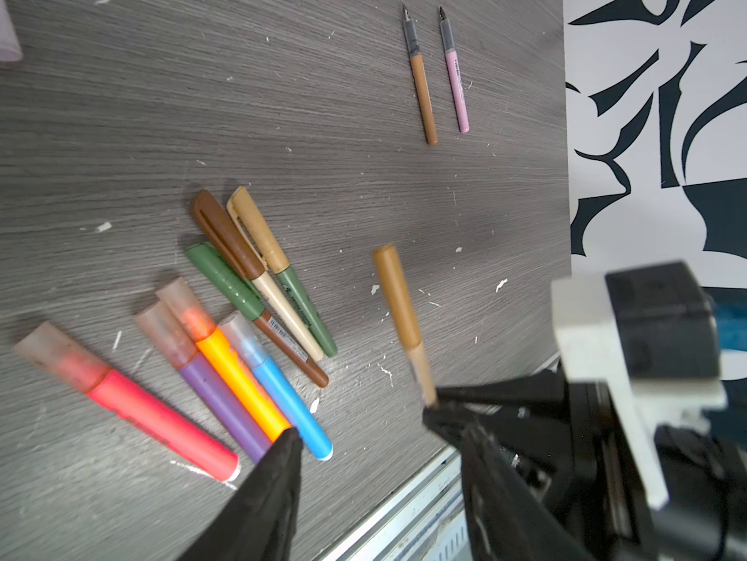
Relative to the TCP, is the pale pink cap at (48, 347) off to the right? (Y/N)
N
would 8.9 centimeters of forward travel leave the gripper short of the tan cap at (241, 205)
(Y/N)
Y
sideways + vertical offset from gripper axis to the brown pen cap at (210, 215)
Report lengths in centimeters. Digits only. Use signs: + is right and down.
-10.0, -2.9
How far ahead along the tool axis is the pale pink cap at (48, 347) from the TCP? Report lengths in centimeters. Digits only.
5.5
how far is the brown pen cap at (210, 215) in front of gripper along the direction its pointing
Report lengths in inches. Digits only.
4.9
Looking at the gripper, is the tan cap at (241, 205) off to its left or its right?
left
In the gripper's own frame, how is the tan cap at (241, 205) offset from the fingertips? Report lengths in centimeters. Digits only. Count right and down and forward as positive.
-8.6, -3.1, 13.7
